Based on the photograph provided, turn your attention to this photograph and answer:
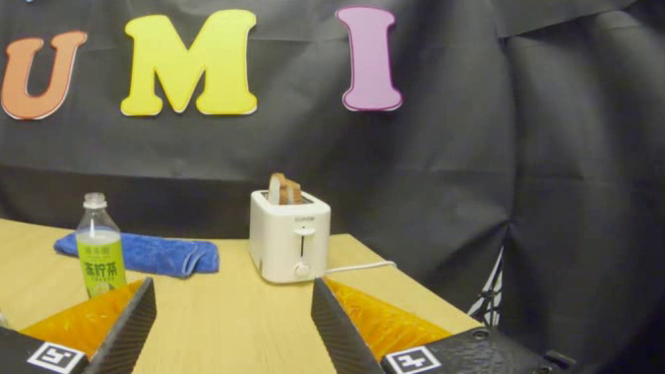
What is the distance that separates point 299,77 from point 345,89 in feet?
0.37

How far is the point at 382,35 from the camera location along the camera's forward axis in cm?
69.5

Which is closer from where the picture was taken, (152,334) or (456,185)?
(152,334)

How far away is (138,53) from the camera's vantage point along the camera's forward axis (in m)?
0.63

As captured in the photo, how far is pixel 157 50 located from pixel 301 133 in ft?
1.46

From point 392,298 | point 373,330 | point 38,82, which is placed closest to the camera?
point 373,330

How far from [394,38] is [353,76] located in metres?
0.17

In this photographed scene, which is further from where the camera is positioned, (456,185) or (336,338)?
(456,185)

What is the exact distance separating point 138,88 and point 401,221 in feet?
2.57

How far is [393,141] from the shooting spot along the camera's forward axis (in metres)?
0.76

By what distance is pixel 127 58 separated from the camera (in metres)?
0.63

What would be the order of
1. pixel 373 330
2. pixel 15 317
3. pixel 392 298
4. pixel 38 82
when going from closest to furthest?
pixel 373 330
pixel 15 317
pixel 392 298
pixel 38 82

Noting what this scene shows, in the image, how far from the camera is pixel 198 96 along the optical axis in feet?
2.22

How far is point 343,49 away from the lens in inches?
27.20

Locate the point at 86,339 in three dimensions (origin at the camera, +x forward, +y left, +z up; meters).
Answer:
(0.076, 0.080, -0.068)

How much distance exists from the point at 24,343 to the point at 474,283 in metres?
1.01

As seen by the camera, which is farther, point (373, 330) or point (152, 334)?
point (152, 334)

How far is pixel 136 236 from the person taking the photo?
2.010ft

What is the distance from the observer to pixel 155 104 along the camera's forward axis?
25.98 inches

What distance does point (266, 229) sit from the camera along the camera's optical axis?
54.3 cm

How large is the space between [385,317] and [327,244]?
0.45 meters

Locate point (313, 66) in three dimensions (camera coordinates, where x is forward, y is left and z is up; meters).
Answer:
(0.694, 0.034, 0.318)

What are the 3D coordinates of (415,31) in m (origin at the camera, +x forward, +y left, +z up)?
(0.716, -0.246, 0.436)
